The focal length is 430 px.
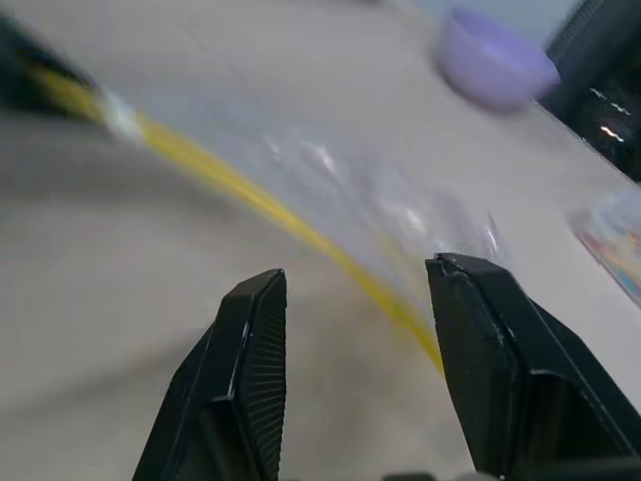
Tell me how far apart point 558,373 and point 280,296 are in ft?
0.18

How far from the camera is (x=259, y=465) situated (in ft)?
0.22

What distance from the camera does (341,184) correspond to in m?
0.24

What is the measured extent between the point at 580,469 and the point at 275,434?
48mm

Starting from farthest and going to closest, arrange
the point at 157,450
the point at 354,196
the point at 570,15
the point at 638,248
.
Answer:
the point at 570,15
the point at 638,248
the point at 354,196
the point at 157,450

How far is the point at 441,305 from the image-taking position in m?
0.09

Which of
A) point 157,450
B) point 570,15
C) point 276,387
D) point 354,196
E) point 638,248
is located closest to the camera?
point 157,450

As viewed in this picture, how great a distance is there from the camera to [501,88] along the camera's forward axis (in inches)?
15.42

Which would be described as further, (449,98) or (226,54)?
(449,98)

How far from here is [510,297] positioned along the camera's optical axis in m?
0.07

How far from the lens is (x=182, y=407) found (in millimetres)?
62

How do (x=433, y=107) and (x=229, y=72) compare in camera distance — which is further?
(x=433, y=107)

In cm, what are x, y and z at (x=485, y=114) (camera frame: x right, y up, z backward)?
(16.2, 12.4, -41.3)

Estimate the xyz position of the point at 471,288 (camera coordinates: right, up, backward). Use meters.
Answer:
(0.027, -0.009, -0.076)

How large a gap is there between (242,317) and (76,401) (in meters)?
0.09

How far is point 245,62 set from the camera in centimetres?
28.7

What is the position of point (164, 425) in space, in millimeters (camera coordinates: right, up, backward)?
(-23, -27, -61)

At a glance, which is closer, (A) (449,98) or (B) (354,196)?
(B) (354,196)

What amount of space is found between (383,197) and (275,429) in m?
0.19

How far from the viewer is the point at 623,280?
0.31 meters

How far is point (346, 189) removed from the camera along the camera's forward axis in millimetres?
238

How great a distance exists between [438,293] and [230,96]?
20.5 cm

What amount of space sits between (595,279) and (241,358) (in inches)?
12.51
